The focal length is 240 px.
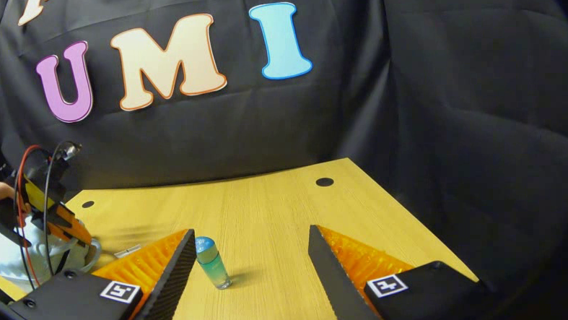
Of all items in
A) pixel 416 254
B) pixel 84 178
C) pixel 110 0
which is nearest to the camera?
pixel 416 254

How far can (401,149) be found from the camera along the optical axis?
2.840 feet

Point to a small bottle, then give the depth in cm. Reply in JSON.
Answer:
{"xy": [211, 263], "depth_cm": 32.2}

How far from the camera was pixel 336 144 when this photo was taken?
85.5cm

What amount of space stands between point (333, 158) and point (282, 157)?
205 millimetres

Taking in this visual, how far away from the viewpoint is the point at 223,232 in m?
0.54

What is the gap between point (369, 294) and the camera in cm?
7.8

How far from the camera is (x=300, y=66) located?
70.8cm

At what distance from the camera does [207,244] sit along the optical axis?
313 mm

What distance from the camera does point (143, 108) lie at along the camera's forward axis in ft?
2.11

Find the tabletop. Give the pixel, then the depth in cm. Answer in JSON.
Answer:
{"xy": [265, 226], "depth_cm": 55.1}

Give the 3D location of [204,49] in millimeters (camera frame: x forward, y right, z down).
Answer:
(624, -244, -395)

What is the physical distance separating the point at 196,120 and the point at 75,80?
0.51m

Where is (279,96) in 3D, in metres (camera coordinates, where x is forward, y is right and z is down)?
(0.726, -0.011, -0.232)

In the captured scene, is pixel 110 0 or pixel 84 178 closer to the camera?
pixel 110 0

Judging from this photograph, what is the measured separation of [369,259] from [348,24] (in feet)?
2.82

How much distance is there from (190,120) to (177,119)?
0.05 meters

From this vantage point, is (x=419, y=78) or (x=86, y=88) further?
(x=419, y=78)

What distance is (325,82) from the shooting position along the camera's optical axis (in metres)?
0.74
